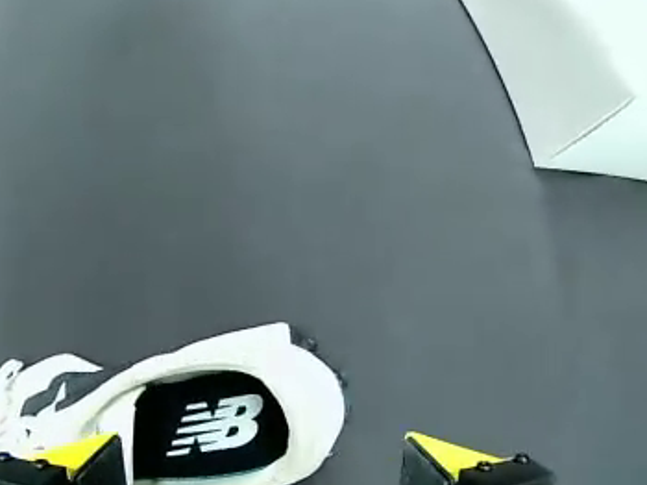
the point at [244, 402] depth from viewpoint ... 0.191m
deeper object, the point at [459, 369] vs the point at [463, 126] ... the point at [463, 126]
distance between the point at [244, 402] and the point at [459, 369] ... 0.157m
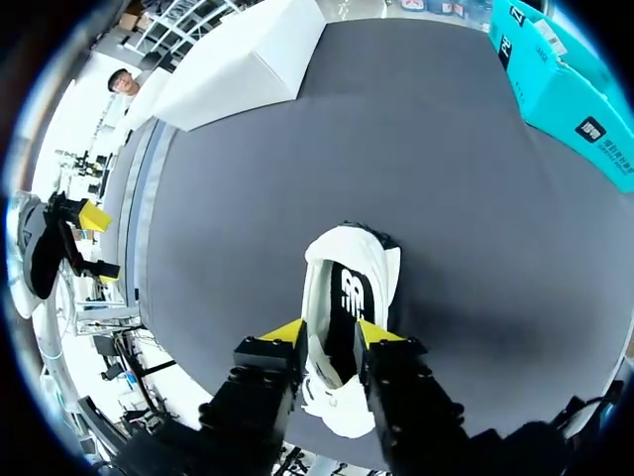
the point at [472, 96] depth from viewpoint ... 0.205m
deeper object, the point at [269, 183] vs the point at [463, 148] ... the point at [269, 183]
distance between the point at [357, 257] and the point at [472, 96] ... 0.314m
